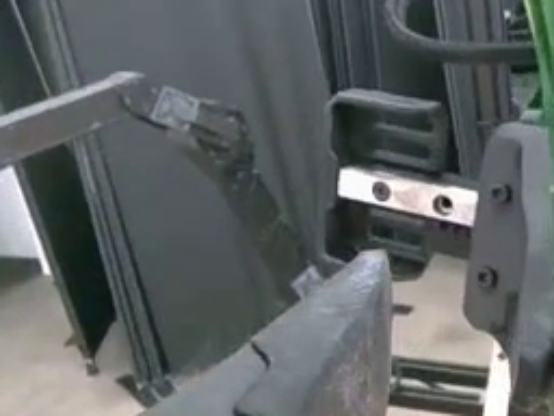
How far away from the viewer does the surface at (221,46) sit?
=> It's about 2.40 metres away.
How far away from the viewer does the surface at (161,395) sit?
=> It's about 2.68 metres away.
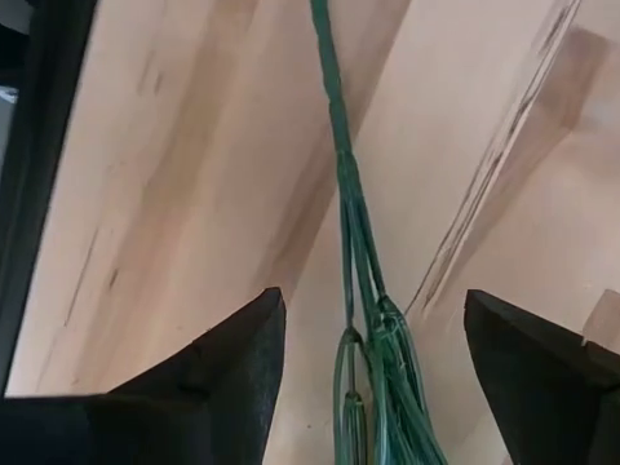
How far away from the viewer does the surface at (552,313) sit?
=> It's about 0.12 metres away.
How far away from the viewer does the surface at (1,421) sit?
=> It's about 0.04 metres away.
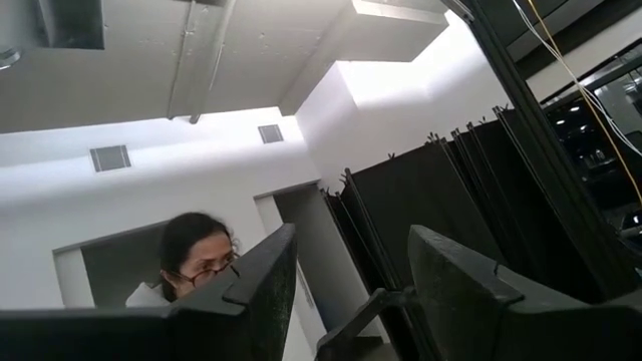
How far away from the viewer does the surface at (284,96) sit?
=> It's about 3.66 metres away.
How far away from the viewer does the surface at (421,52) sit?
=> It's about 3.42 metres away.
